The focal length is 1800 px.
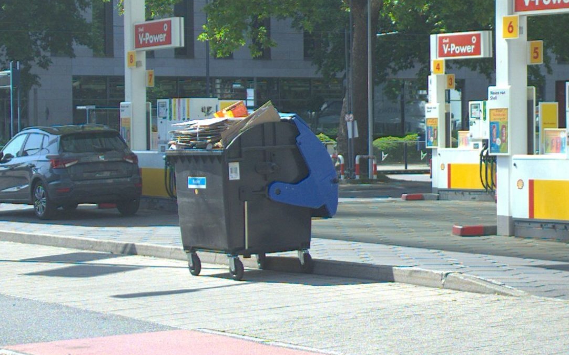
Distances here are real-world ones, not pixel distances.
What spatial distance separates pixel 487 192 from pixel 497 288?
2029 centimetres

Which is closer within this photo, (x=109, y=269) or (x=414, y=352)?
(x=414, y=352)

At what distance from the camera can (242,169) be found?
645 inches

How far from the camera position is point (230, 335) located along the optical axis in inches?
508

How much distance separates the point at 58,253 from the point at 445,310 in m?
8.21

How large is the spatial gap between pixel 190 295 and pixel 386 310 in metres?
2.23

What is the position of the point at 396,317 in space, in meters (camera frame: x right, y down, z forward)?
(0.83, 1.04, 13.39)

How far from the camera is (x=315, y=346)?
1208 centimetres

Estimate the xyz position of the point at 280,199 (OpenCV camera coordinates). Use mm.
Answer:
(-43, 198, 16577)

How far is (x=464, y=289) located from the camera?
15.0 metres

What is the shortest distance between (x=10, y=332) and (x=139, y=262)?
589 cm

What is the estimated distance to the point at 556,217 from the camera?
73.0ft

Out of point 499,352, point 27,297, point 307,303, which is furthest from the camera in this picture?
point 27,297

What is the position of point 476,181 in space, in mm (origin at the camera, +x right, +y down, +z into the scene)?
(3738, 88, 34966)

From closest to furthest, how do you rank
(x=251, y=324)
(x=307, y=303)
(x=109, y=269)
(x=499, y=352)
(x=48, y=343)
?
(x=499, y=352), (x=48, y=343), (x=251, y=324), (x=307, y=303), (x=109, y=269)

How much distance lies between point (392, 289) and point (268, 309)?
148 cm

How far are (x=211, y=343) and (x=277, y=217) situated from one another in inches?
169

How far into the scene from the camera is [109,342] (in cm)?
1256

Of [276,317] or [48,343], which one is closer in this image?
[48,343]

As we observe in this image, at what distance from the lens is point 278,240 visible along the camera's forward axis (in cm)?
1659

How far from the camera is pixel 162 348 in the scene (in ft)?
39.7

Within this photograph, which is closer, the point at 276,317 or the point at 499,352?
the point at 499,352

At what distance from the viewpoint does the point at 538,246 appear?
71.2ft
